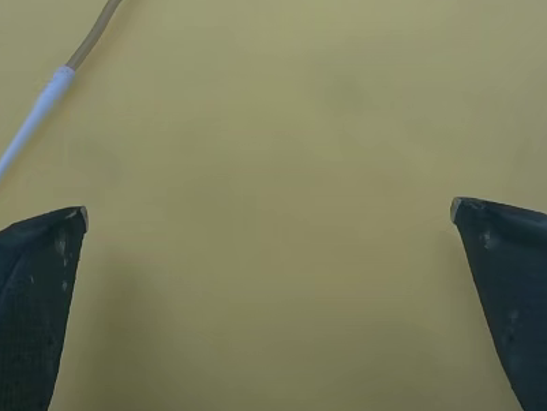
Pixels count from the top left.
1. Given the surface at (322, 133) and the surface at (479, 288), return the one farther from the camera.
the surface at (322, 133)
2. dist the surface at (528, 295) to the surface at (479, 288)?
around 0.011 meters
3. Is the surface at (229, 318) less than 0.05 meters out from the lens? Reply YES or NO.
NO
